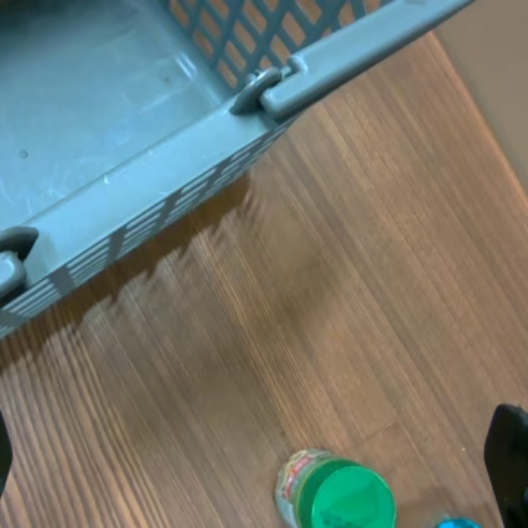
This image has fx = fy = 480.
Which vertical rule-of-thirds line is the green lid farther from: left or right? left
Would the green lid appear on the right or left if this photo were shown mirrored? left
